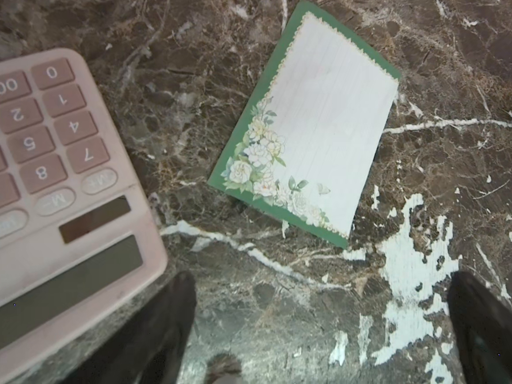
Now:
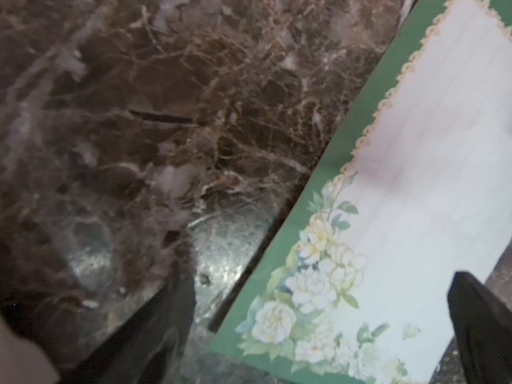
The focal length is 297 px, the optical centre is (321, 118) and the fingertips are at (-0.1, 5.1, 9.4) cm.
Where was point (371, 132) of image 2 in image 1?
[276, 78]
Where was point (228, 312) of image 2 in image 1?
[216, 165]
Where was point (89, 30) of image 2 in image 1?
[153, 39]
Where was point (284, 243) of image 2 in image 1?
[240, 130]
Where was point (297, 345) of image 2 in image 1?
[254, 184]
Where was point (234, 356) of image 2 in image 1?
[221, 189]
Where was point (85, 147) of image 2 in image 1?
[150, 84]
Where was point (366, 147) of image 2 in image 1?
[275, 85]
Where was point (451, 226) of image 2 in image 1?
[332, 126]
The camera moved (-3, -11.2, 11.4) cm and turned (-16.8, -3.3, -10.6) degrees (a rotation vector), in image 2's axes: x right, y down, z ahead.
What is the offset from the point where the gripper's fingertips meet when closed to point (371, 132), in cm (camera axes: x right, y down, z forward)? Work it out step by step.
In image 1: (276, 78)
Lens distortion: small
Corrected for the turn = (276, 78) rotated by (16.8, 3.3, 10.6) degrees = (307, -23)
Disparity in y = -23 - 132 = -155 px
Pixels from centre = -23 - 118 = -141 px
Depth = (focal length · move down - pixels from centre · move ahead) / disparity = (297 · (-11.2) - (-141) · 11.4) / (-155) = (-3326.4 - (-1607.4)) / (-155) = -1719 / (-155) = 11.1 cm
Right of the camera = (x - centre x) · depth / focal length = (371 - 321) · 11.1 / 297 = 1.9 cm
Down from the camera = (y - centre y) · depth / focal length = (132 - 118) · 11.1 / 297 = 0.5 cm
From the fingertips = (right, down, depth) - fingertips = (1.9, 0.5, 11.1) - (-0.1, 5.1, 9.4) = (2.0, -4.6, 1.7) cm
Between the fingers? no
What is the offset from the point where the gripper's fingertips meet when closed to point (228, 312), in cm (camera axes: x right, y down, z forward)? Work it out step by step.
In image 1: (216, 165)
Lens distortion: small
Corrected for the turn = (216, 165) rotated by (16.8, 3.3, 10.6) degrees = (236, 59)
Disparity in y = 59 - 312 = -253 px
Pixels from centre = 59 - 118 = -59 px
Depth = (focal length · move down - pixels from centre · move ahead) / disparity = (297 · (-11.2) - (-59) · 11.4) / (-253) = (-3326.4 - (-672.6)) / (-253) = -2653.8 / (-253) = 10.5 cm
Right of the camera ≈ -3.2 cm
Down from the camera ≈ 6.4 cm
From the fingertips = (right, down, depth) - fingertips = (-3.2, 6.4, 10.5) - (-0.1, 5.1, 9.4) = (-3.1, 1.3, 1.1) cm
Between the fingers? maybe
